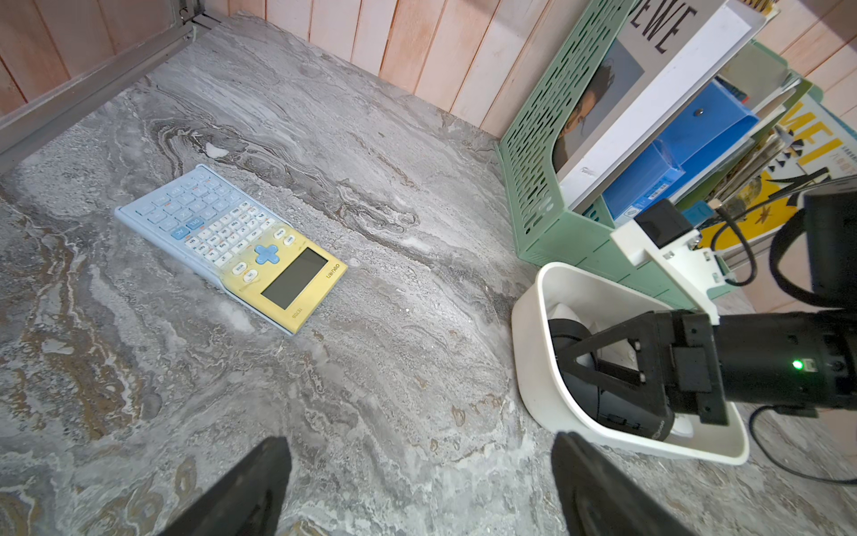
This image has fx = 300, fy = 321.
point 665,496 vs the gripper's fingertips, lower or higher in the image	lower
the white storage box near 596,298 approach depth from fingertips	24.3 centimetres
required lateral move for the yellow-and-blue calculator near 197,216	left
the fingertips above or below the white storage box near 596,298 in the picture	below
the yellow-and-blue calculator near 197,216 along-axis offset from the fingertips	17.8 centimetres
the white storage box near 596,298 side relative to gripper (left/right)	right
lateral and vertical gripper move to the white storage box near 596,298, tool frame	right by 20.9 centimetres / down by 9.8 centimetres
